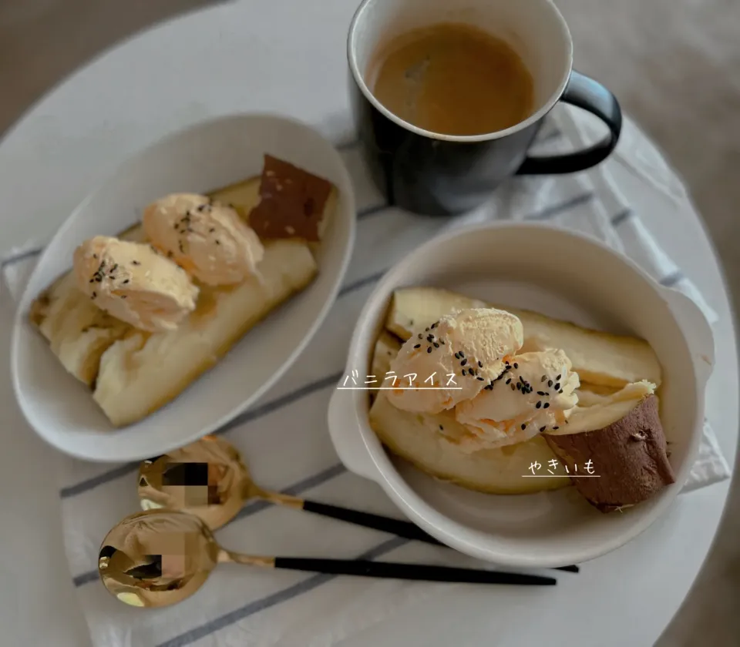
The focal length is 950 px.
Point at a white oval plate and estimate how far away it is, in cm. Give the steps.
Location: (248, 358)
Edge pixels: (63, 450), (304, 127)
Span in pixels = √((304 - 63)² + (450 - 127)²) = 403 px
Physical span ≈ 17.2 cm
Depth = focal length · physical span / span in pixels = 950 · 17.2 / 403 = 40.5 cm
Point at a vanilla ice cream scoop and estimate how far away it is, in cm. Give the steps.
Location: (452, 359)
Edge pixels: (388, 397), (519, 320)
Span in pixels = √((519 - 388)² + (397 - 320)²) = 152 px
Physical span ≈ 5.6 cm
Depth = focal length · physical span / span in pixels = 950 · 5.6 / 152 = 35.0 cm
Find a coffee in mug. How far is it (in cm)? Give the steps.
Location: (452, 79)
Edge pixels: (368, 67), (533, 93)
Span in pixels = √((533 - 368)² + (93 - 67)²) = 167 px
Physical span ≈ 7.2 cm
Depth = focal length · physical span / span in pixels = 950 · 7.2 / 167 = 41.0 cm
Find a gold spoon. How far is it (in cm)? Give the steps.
Location: (193, 553)
Edge pixels: (98, 556), (554, 581)
Span in pixels = √((554 - 98)² + (581 - 556)²) = 457 px
Physical span ≈ 18.2 cm
Depth = focal length · physical span / span in pixels = 950 · 18.2 / 457 = 37.8 cm
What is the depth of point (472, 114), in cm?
40.3
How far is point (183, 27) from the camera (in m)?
0.455
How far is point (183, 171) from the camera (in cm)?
42.4
